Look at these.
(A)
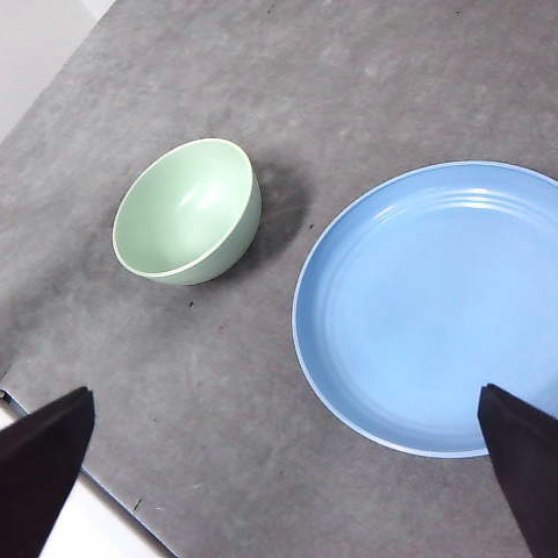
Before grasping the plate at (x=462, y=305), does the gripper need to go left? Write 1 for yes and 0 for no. 0
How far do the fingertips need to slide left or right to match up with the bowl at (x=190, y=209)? left 9.0 cm
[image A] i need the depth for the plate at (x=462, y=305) 34.0 cm
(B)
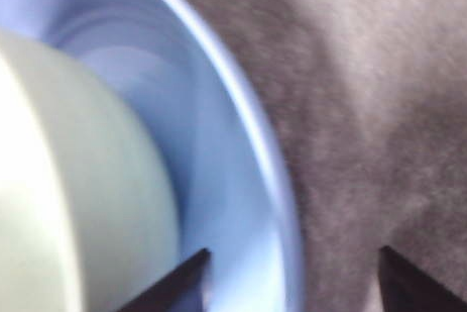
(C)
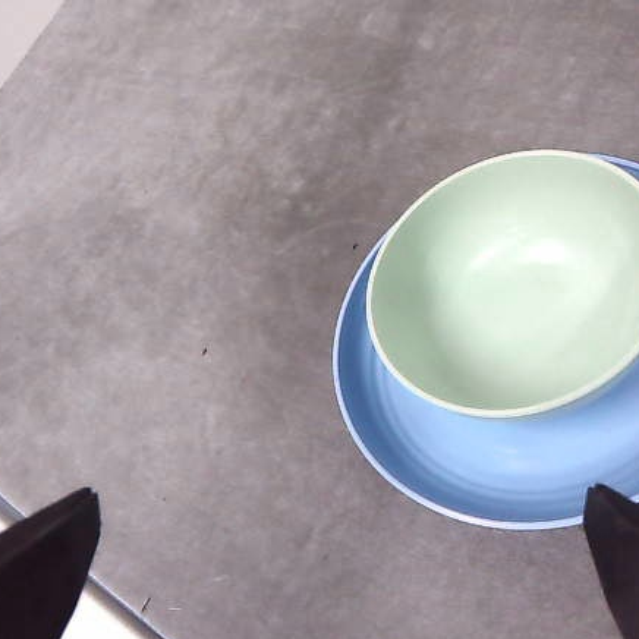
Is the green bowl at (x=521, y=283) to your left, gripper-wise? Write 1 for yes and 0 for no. 0
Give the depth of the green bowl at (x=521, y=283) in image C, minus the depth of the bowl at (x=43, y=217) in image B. 18.3 cm
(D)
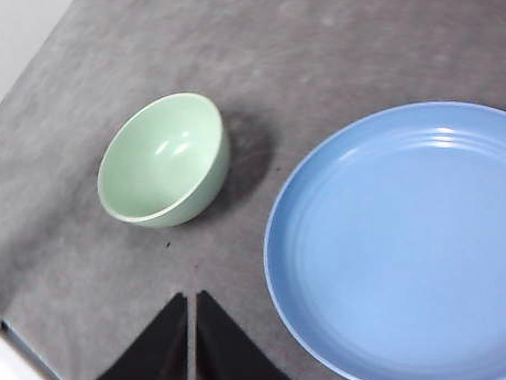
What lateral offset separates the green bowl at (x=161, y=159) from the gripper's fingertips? left 2.9 cm
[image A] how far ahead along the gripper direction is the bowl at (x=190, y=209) 37.7 cm
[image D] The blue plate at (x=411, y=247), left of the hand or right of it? right
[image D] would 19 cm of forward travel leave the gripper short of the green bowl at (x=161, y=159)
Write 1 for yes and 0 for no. 1
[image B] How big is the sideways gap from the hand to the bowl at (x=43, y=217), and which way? left 9.7 cm
